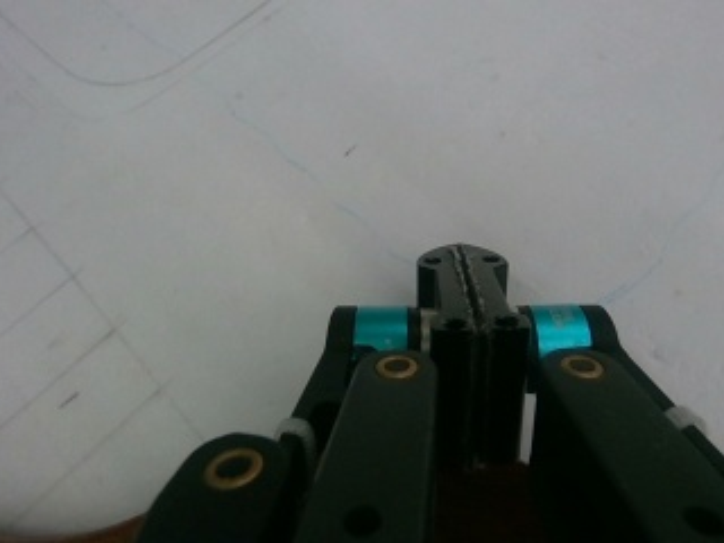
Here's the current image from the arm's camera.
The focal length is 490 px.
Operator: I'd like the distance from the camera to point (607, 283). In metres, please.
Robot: 0.106
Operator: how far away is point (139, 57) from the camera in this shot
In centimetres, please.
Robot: 15.1
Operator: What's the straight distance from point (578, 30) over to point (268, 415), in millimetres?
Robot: 130
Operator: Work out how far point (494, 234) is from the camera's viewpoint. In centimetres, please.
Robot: 11.4
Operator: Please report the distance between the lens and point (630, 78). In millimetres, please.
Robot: 125
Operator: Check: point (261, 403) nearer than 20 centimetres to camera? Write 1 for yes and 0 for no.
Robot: 1
